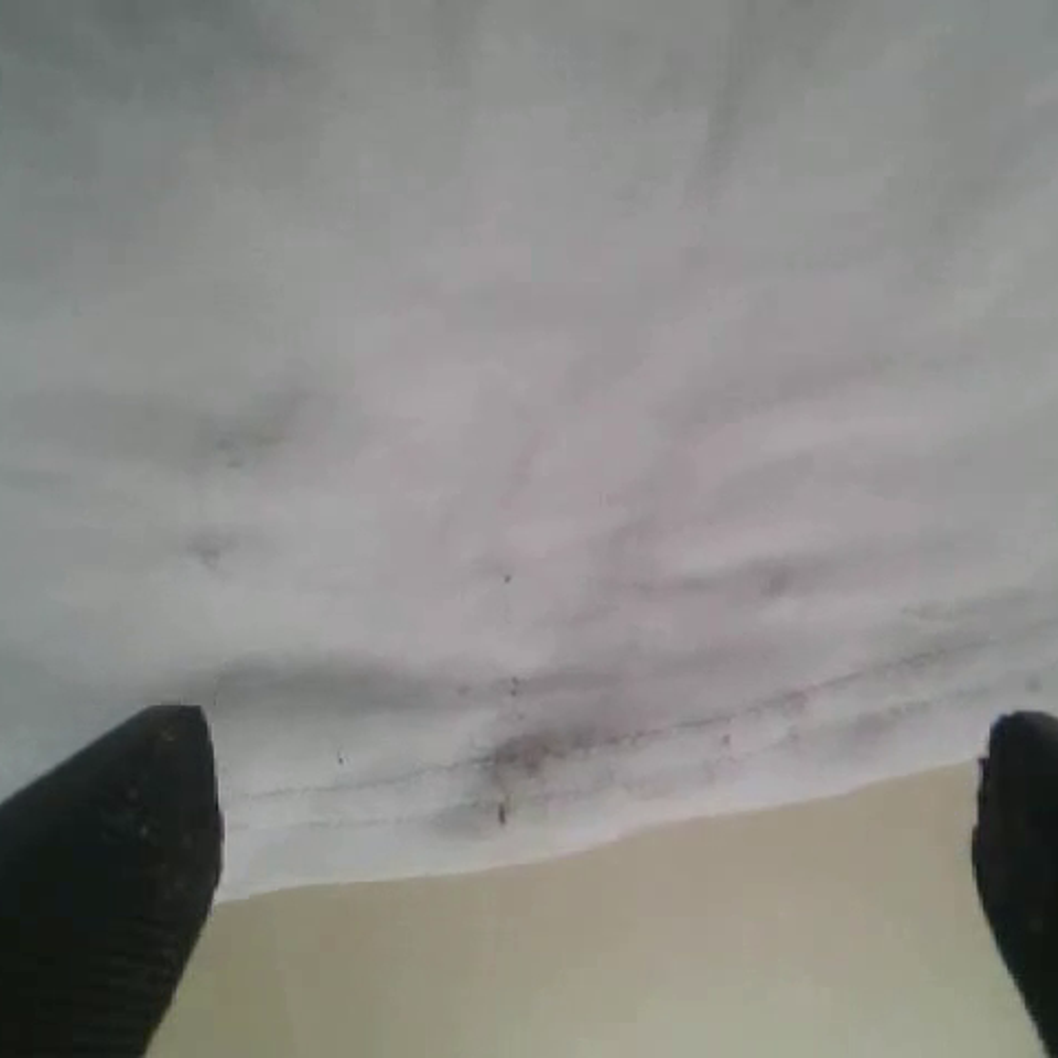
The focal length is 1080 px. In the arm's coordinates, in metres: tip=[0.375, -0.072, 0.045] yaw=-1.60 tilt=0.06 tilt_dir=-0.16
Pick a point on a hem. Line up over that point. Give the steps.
Hem: at (560, 772)
Spot straight below the gripper: (587, 567)
Error right in the picture: about -0.004 m
Error up in the picture: about -0.036 m
Picture right, in the arm's axes = (cos(yaw), sin(yaw)) = (cos(-1.60), sin(-1.60)) = (-0.029, -1.000)
Picture up, in the arm's axes = (-sin(yaw), cos(yaw)) = (1.000, -0.029)
Move = error right * picture right + error up * picture up = -0.004 * (-0.029, -1.000) + (-0.036) * (1.000, -0.029) = (-0.036, 0.005) m
New position = tip + move = (0.375, -0.072) + (-0.036, 0.005) = (0.339, -0.067) m
Distance to move = sqrt((-0.036)^2 + 0.005^2) = 0.036 m
Already lined up (within 0.02 m)? 0.036 >= 0.02, so no
